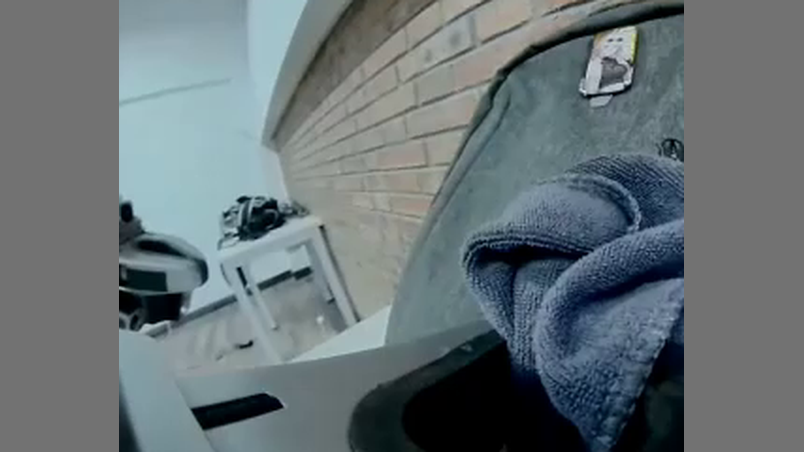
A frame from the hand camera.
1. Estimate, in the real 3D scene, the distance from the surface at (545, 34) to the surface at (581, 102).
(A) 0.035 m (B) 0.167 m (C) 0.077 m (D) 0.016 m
B
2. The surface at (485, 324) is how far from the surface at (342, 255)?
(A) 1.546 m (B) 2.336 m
A
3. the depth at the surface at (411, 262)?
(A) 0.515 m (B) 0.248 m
B
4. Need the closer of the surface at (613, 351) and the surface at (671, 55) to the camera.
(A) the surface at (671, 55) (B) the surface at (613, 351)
B
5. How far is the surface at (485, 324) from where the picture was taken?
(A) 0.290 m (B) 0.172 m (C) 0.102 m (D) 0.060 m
C
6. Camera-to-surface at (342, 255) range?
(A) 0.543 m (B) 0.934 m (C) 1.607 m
C
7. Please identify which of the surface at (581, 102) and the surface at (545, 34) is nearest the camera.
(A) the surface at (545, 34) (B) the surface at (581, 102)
B
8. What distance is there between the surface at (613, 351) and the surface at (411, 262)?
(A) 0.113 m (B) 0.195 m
B
